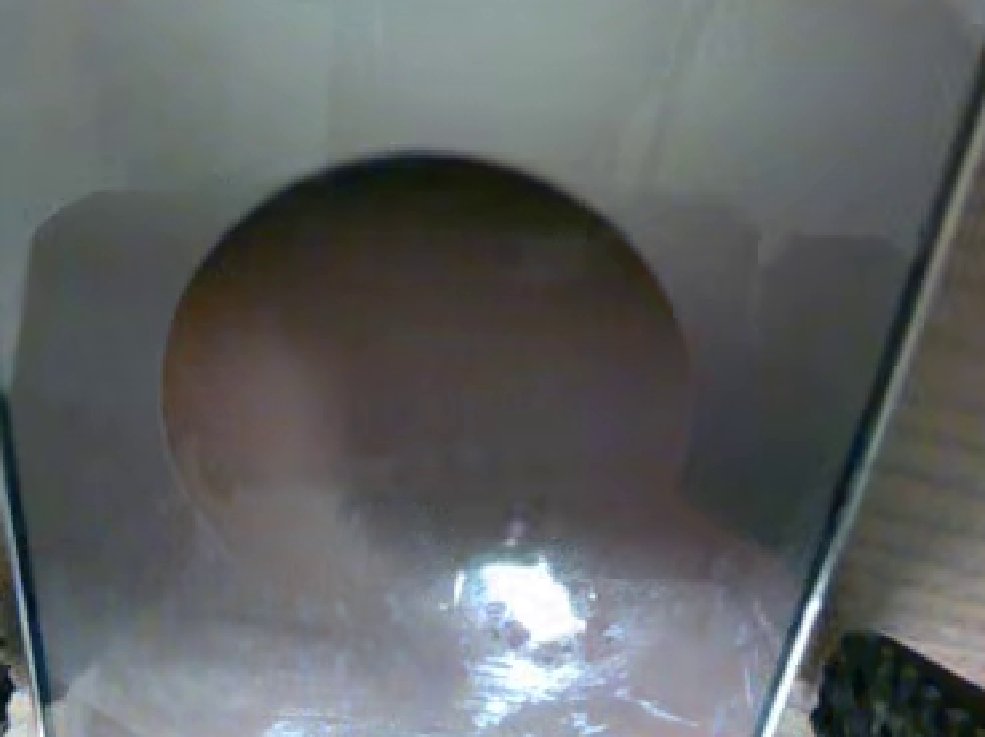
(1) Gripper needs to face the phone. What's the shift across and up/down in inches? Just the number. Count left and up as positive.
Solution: (-0.2, +2.2)
